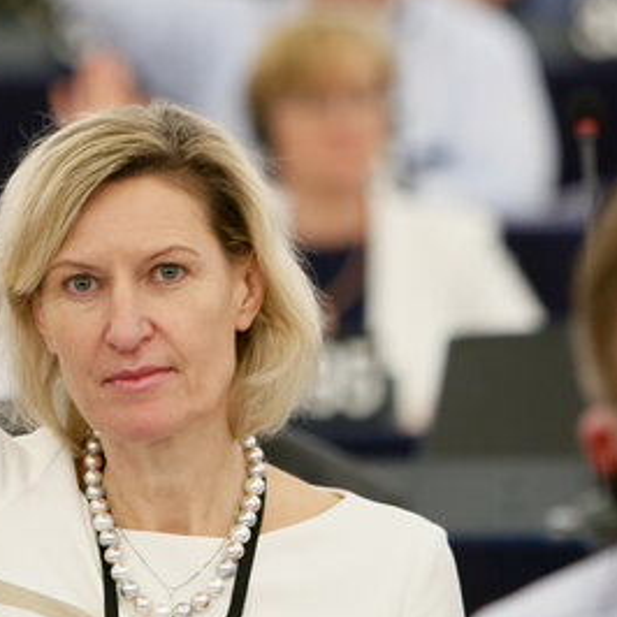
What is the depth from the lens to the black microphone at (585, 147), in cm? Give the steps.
Opposite edges: (586, 87), (588, 221)
Physical span parallel to the image plane ≈ 18.3 cm
Span in the image = √((588 − 586)² + (221 − 87)²) = 134 px
Focal length ≈ 5230 px
Distance from the camera = focal length × physical span / span in the image = 5230 × 18.3 / 134 = 714.2 cm
